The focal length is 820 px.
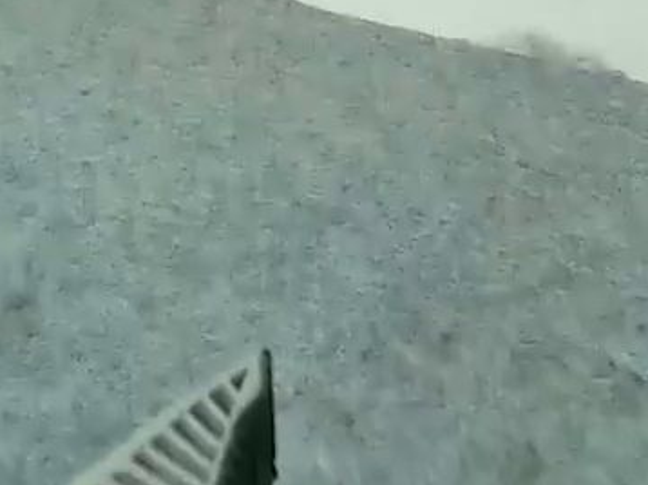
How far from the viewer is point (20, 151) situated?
0.967 feet

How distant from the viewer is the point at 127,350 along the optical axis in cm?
24.3

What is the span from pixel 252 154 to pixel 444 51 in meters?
0.12

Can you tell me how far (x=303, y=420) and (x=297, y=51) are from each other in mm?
185

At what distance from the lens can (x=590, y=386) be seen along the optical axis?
0.26m

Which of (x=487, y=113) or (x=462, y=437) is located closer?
(x=462, y=437)

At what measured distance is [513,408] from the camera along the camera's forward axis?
24.6 centimetres

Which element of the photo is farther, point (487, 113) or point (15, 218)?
point (487, 113)

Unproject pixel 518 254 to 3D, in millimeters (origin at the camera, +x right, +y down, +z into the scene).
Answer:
(70, 4, 292)

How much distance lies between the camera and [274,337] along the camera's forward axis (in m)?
0.25

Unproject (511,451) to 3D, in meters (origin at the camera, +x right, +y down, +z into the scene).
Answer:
(0.055, 0.061, 0.236)

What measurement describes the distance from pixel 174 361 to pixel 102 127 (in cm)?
10.9

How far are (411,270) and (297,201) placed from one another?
0.05 m

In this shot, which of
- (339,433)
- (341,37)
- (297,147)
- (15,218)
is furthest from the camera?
(341,37)

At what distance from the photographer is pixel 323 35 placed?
0.37 metres

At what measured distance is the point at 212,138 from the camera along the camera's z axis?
313 mm

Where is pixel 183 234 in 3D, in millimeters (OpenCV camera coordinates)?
(-47, -3, 278)

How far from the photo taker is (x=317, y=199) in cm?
29.7

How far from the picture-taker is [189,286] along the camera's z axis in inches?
10.32

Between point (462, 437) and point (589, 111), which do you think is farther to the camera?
point (589, 111)

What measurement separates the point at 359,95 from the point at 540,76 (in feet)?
0.30

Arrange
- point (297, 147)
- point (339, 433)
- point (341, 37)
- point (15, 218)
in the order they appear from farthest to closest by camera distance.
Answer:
point (341, 37), point (297, 147), point (15, 218), point (339, 433)

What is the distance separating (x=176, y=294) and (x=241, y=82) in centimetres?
11.5
